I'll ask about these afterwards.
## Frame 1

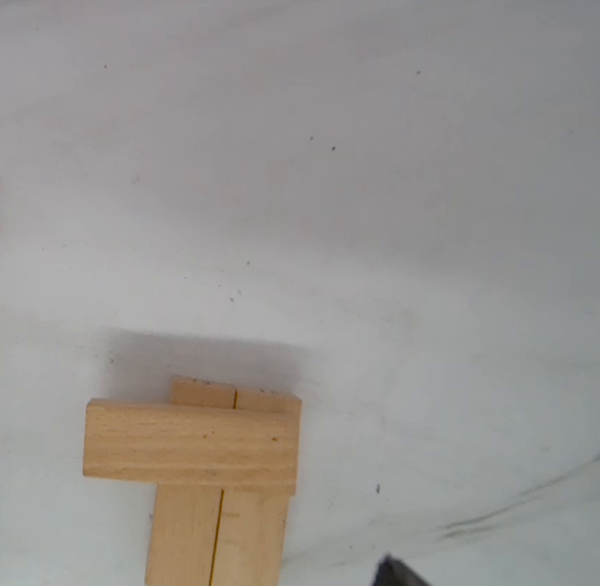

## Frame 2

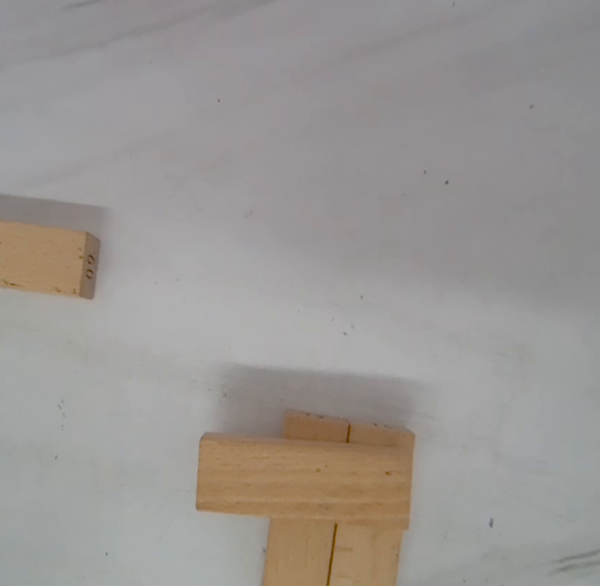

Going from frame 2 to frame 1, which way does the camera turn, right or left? Right.
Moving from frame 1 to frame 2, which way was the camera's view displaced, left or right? Left.
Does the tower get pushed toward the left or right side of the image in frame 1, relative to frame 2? Left.
